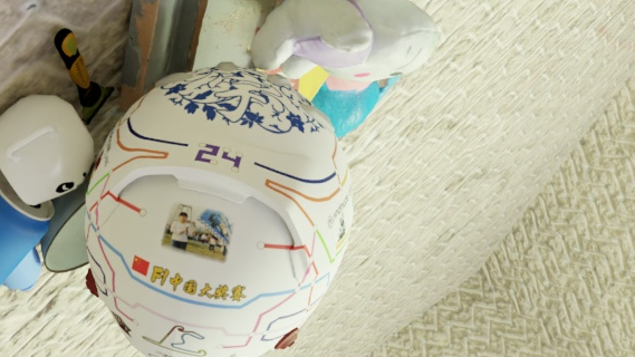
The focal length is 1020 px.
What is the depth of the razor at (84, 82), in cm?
91.0
